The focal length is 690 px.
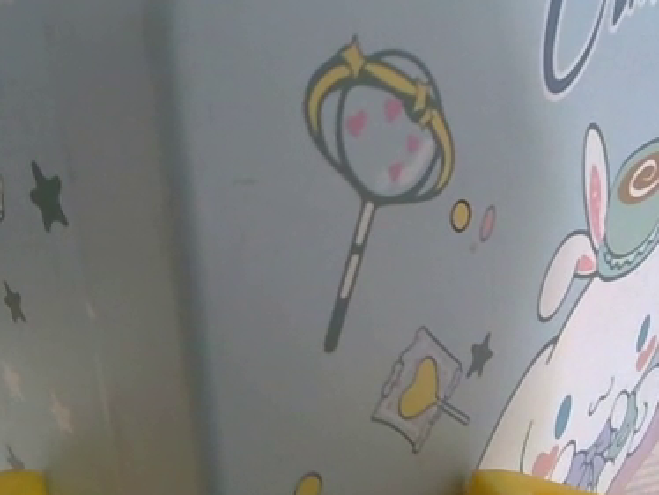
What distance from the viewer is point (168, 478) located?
0.062 metres

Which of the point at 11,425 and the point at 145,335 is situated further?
the point at 11,425

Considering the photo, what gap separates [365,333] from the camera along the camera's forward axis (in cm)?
6.6

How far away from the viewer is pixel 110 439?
0.068m

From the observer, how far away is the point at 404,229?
0.066 metres

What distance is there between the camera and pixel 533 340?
95 millimetres

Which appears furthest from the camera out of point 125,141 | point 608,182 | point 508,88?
point 608,182

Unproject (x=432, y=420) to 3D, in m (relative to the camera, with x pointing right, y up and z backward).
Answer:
(0.011, -0.020, -0.080)

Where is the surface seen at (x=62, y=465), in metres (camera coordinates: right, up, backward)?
(-0.032, -0.026, -0.080)

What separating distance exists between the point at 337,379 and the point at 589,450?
0.270ft

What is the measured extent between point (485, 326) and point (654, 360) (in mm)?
79

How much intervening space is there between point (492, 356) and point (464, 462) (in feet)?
0.047

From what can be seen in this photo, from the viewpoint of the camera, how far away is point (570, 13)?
0.078 m

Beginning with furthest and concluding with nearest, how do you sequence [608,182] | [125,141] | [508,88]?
[608,182] > [508,88] > [125,141]

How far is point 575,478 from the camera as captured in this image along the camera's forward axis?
0.127 m

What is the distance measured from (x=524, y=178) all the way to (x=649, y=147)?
4.0 cm

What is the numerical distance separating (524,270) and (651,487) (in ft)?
1.918

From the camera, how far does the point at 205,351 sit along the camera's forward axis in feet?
0.174

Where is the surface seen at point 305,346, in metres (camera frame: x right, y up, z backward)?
(-0.002, -0.009, -0.061)

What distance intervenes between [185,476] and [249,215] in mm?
24

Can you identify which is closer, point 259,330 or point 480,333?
point 259,330

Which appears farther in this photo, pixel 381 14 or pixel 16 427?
pixel 16 427

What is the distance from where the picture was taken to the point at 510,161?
0.252ft
